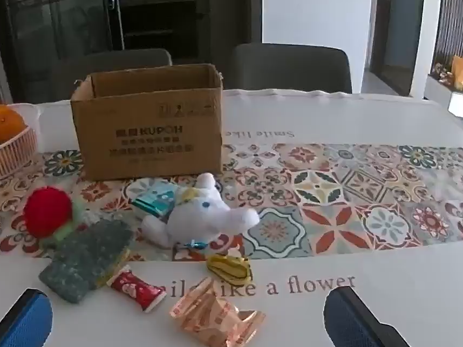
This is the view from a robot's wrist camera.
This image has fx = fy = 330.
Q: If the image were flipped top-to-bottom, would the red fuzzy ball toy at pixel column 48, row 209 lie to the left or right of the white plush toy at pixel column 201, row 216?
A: Left
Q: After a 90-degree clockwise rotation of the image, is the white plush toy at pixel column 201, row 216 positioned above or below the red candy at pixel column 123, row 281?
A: Below
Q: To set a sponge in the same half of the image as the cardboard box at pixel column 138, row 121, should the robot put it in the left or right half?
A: Left
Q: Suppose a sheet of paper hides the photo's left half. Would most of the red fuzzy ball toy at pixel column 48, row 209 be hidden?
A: Yes
